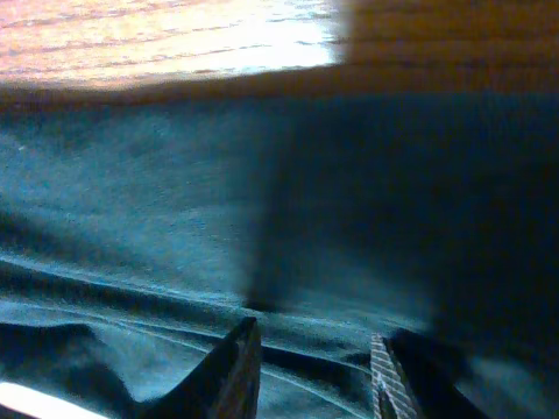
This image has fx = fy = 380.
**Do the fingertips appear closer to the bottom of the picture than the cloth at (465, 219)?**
Yes.

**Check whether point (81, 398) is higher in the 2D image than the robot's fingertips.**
No.

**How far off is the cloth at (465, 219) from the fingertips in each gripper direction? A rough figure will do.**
Right: 0.02m, then up: 0.04m, then back: 0.01m.

